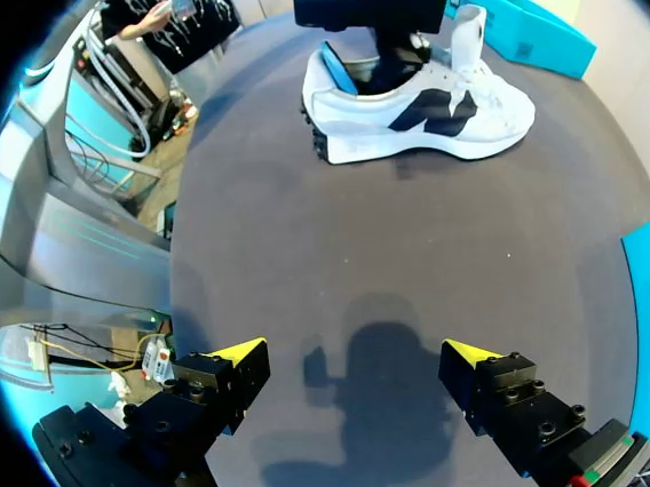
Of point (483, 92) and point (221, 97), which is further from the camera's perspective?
point (221, 97)

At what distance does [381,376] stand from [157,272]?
0.604m

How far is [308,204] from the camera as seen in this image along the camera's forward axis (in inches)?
10.17

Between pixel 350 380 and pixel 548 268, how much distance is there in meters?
0.239

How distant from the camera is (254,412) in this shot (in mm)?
202

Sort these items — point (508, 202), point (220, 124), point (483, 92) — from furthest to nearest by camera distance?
point (220, 124), point (508, 202), point (483, 92)

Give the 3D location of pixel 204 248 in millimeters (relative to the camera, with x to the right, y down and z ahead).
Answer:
(-153, 5, 277)

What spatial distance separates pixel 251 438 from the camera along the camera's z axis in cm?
19.3

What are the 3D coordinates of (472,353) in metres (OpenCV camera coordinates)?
(0.060, 0.046, 0.079)

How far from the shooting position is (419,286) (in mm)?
205

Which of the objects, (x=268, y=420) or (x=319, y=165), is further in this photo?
(x=319, y=165)

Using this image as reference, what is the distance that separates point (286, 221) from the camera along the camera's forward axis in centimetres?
25.8

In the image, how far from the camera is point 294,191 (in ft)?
0.879

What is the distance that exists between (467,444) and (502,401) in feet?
0.636

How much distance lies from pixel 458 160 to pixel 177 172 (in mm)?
1871

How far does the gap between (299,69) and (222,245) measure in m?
0.342

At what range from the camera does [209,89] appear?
42.3 centimetres

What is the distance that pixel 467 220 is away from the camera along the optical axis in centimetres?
21.2

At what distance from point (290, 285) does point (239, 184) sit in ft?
0.497

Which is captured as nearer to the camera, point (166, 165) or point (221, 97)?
point (221, 97)

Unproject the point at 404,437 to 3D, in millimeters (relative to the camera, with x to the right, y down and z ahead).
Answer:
(69, 182, 163)

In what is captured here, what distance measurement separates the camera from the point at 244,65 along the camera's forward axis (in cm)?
42.5

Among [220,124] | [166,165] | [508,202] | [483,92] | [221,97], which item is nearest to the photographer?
[483,92]
